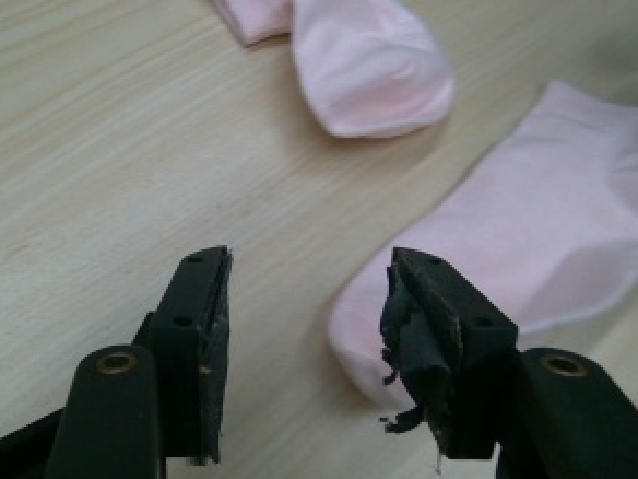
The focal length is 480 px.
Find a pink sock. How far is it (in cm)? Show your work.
Position in the image: (586, 200)
Opposite edges: (482, 162), (565, 321)
Span in pixels = sqrt((565 - 482)^2 + (321 - 162)^2) = 179 px
Actual span ≈ 6.7 cm
Distance from the camera = focal length * actual span / span in pixels = 480 * 6.7 / 179 = 18.0 cm
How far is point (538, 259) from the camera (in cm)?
17.3
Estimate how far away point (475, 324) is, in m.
0.073
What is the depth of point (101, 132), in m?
0.173
